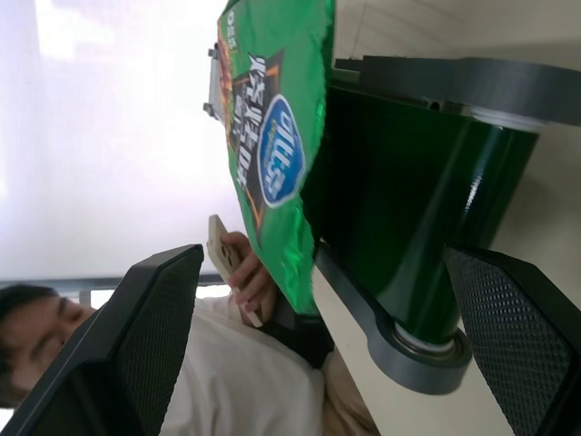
Q1. What is the depth value of pixel x=131, y=276, in cm? A rough figure will do. Reply in plain English.
A1. Measured from the camera, pixel x=131, y=276 is 7 centimeters away.

Q2. Locate the bag with one point. Answer 'none' if you can't see it.
A2. x=272, y=154

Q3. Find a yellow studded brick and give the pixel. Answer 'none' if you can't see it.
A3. none

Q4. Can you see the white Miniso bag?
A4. Nope

